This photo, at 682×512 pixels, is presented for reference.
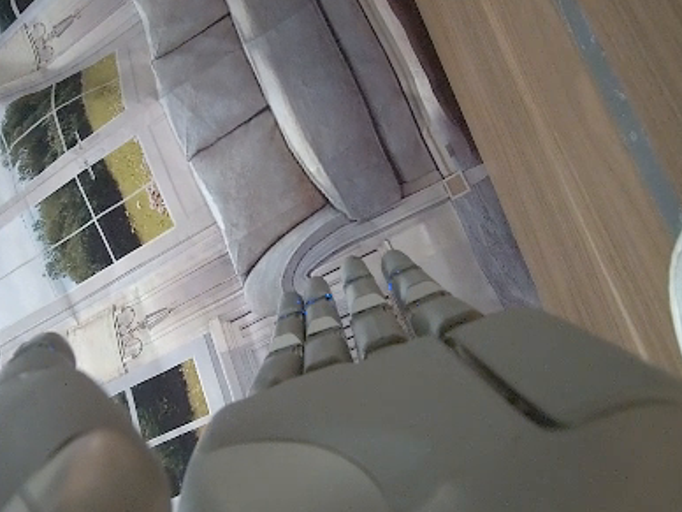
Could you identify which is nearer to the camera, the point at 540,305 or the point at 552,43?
the point at 552,43

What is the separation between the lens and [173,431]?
55.4cm

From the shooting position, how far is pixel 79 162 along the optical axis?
0.596 m

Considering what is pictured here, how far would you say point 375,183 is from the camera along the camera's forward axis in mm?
569

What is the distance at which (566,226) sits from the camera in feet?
1.292

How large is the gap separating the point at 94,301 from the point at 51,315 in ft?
0.297

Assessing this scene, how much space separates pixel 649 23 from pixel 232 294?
1.618 feet

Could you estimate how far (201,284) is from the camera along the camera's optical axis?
1.922ft

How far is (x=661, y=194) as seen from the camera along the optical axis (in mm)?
261

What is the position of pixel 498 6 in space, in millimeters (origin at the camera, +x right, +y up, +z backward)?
(124, 190, -361)

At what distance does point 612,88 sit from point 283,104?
0.406 m

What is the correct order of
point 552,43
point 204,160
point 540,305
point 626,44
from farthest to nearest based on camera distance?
1. point 204,160
2. point 540,305
3. point 552,43
4. point 626,44

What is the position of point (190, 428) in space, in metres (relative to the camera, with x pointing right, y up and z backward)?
(-0.227, -0.238, -0.551)

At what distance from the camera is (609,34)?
0.253 metres

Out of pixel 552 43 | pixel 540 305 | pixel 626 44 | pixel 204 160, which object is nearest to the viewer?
pixel 626 44

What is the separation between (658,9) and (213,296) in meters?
0.523

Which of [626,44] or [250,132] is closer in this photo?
[626,44]

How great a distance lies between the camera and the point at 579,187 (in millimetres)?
350

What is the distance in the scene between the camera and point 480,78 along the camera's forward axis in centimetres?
45.4

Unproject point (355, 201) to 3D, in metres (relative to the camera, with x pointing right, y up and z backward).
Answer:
(0.015, 0.070, -0.568)

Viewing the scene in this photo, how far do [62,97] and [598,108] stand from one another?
751 millimetres

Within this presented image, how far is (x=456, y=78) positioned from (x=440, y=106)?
43 mm

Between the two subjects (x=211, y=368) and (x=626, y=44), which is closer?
(x=626, y=44)
